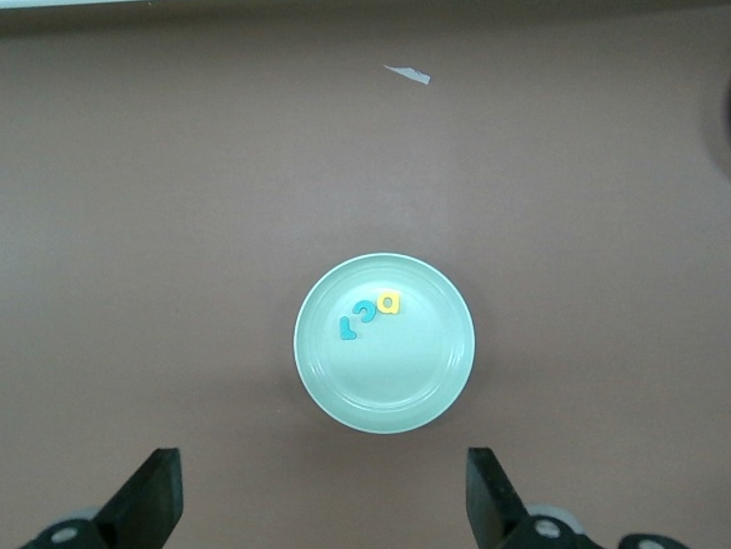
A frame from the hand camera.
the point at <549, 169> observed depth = 55.6 centimeters
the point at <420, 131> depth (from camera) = 55.9 centimeters
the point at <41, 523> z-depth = 55.5 centimeters
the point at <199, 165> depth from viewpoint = 56.1 centimeters
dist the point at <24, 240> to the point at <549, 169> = 62.0 centimeters
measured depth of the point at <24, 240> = 56.2 centimeters
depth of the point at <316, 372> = 53.8 centimeters
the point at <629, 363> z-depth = 55.2 centimeters
